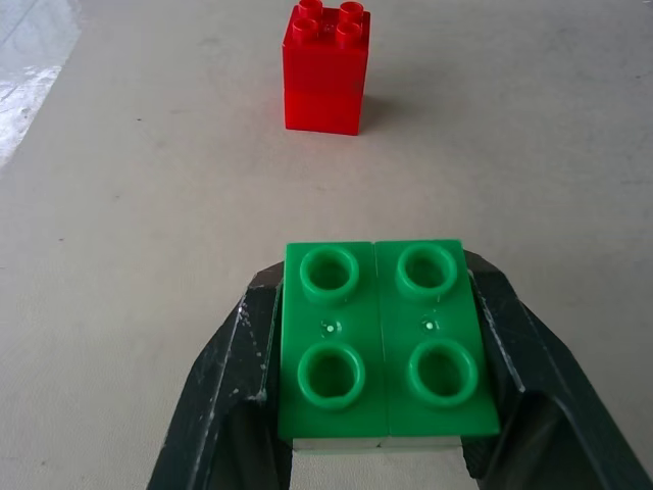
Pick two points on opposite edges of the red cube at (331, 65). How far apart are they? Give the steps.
Real size ≈ 3.0 cm
Endpoints: (283, 61), (365, 69)
Apparent size = sqrt((365 - 283)^2 + (69 - 61)^2) = 82 px
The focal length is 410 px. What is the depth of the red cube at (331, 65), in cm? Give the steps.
Distance from the camera = focal length * real size / apparent size = 410 * 3.0 / 82 = 15.0 cm
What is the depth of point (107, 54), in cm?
18.8
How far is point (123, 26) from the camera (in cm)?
20.2
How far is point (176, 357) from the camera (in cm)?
10.9
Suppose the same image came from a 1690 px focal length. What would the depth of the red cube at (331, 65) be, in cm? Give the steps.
Distance from the camera = focal length * real size / apparent size = 1690 * 3.0 / 82 = 61.8 cm
